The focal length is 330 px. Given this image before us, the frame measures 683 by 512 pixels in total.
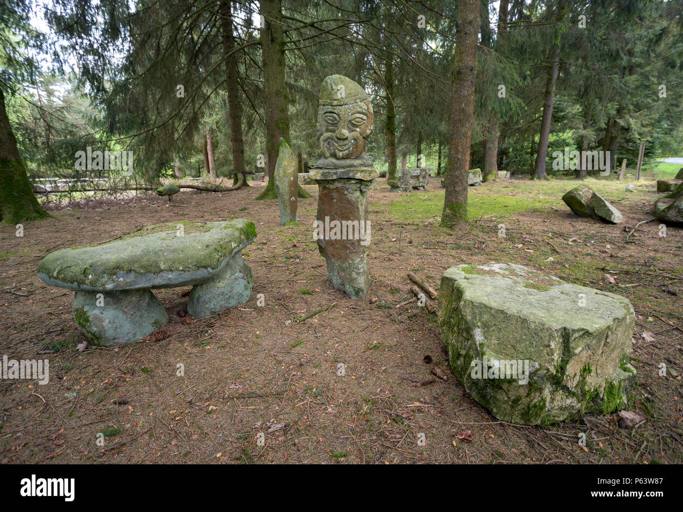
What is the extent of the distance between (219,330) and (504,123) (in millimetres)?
19312

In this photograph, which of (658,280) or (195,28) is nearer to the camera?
(658,280)

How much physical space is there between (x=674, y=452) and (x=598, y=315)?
84 centimetres

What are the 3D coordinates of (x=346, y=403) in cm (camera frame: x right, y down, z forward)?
(4, 107, 241)

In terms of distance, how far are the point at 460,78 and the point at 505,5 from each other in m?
9.22

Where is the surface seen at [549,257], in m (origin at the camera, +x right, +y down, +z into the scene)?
(3.11, 0.03, 4.96)

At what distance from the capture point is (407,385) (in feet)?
8.35

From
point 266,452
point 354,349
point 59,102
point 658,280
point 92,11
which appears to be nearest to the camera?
point 266,452

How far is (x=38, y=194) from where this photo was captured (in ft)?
32.6

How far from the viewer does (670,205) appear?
6330mm

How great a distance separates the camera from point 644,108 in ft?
46.4

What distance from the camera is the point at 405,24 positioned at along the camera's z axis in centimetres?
752

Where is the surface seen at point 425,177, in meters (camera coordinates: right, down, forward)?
(3.34, -3.13, 13.22)

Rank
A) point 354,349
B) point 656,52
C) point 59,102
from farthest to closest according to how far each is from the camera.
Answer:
point 59,102 → point 656,52 → point 354,349

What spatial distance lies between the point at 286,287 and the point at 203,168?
879 inches

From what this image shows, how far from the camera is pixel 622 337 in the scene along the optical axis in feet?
7.48

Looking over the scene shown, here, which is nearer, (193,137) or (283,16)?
(283,16)

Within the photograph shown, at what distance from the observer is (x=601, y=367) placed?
2.17 meters

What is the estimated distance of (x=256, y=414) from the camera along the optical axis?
232 centimetres

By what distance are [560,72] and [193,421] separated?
1769 centimetres

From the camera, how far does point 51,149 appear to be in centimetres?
864

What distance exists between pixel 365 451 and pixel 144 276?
7.18ft

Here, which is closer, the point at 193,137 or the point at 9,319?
the point at 9,319
